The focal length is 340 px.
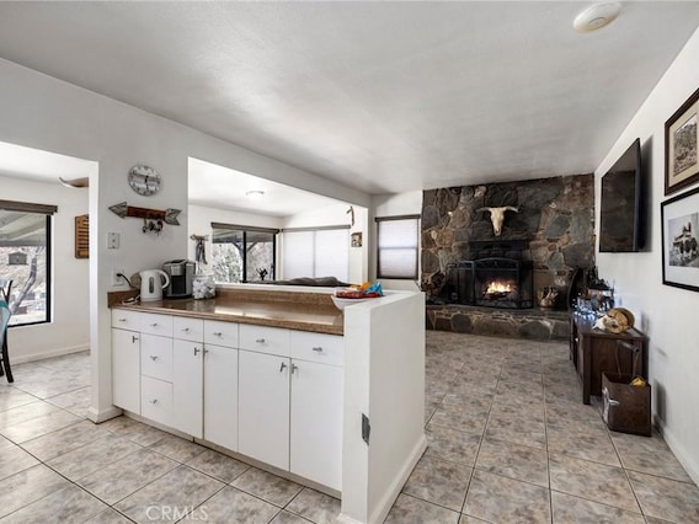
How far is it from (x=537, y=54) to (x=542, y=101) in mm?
727

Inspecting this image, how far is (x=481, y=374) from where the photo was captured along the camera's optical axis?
3326 millimetres

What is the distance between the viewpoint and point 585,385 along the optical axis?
8.55 ft

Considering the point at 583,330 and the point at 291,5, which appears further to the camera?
the point at 583,330

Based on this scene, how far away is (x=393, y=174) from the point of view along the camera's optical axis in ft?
16.5

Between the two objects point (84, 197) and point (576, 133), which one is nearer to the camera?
point (576, 133)

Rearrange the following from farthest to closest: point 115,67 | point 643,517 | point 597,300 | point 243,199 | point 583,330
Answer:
point 243,199 > point 597,300 > point 583,330 > point 115,67 > point 643,517

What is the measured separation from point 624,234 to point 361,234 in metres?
4.71

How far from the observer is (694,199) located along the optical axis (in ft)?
5.49

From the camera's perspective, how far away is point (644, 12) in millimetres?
1605

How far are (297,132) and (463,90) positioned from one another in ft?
5.16

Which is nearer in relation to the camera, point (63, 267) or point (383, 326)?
point (383, 326)

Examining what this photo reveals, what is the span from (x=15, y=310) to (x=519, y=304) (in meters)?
6.54

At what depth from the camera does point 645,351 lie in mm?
2385

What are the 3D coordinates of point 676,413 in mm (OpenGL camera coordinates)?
(1936, -899, -1934)

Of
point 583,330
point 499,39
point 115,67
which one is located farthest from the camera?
point 583,330

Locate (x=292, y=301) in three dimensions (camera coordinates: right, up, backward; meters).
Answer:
(-0.41, -0.29, -2.48)

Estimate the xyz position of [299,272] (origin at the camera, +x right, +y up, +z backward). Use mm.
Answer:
(-1182, -249, -8192)

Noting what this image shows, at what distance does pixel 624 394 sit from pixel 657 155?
1.62 metres

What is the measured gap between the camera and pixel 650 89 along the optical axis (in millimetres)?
2324

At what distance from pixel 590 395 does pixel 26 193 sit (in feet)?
19.3

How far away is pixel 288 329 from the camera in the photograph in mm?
1694

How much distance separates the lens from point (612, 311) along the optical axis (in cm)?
257
